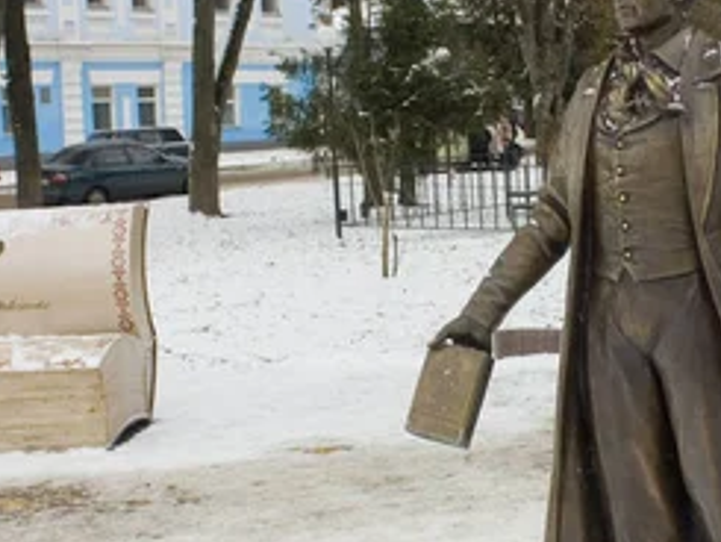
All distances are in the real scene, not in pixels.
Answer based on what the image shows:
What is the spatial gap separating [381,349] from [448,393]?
28.9ft

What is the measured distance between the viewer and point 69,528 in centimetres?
796

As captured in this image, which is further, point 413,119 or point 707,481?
point 413,119

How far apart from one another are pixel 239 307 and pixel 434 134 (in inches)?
268

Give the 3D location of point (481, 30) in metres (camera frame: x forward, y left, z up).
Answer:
(33.92, -2.23, 4.43)

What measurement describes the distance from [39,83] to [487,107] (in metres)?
29.1

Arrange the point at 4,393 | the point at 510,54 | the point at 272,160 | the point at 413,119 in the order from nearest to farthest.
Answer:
the point at 4,393 → the point at 413,119 → the point at 510,54 → the point at 272,160

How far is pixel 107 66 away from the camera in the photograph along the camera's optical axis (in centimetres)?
5067

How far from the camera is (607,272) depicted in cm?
444

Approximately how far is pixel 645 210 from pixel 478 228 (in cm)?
1639

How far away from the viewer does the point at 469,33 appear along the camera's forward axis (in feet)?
104

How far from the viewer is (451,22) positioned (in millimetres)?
22318

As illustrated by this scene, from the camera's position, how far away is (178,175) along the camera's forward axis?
35348 millimetres

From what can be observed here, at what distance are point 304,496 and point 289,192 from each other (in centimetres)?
2218

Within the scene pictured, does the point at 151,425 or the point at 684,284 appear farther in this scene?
the point at 151,425

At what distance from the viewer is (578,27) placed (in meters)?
33.6

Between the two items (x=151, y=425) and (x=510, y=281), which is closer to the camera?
(x=510, y=281)

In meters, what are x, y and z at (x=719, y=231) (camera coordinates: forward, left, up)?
(4.31, -0.85, 0.09)

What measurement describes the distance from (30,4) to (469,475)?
137ft

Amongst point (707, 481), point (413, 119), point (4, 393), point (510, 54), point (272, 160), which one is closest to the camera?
point (707, 481)

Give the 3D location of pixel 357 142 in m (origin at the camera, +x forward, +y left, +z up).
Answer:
(21.08, 0.03, 1.47)

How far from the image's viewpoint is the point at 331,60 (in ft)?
69.5

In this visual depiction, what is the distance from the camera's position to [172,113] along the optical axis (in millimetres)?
52197
